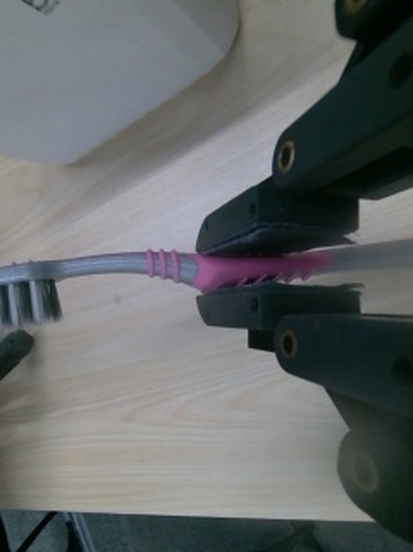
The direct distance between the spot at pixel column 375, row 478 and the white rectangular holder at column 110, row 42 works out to 6.6 inches.
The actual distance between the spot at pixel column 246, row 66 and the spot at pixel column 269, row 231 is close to 5.8 inches.
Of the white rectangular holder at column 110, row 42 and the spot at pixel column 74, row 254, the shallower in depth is the white rectangular holder at column 110, row 42.
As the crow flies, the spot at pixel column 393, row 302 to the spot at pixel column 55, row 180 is 8.7 inches.
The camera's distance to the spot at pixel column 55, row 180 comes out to 10.2 inches.
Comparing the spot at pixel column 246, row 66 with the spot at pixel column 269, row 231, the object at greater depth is the spot at pixel column 246, row 66.
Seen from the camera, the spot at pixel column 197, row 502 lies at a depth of 9.0 inches.
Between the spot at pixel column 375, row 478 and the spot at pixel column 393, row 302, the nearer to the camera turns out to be the spot at pixel column 375, row 478.
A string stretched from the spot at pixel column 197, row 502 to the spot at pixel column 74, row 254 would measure 7.2 inches.
